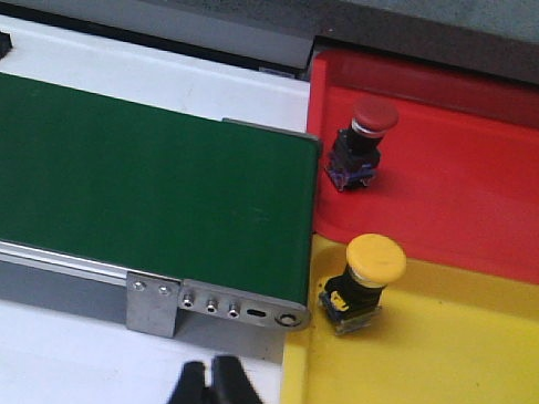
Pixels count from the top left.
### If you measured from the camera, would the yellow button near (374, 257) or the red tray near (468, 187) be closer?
The yellow button.

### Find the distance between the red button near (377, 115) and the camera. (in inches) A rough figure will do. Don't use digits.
Seventeen inches.

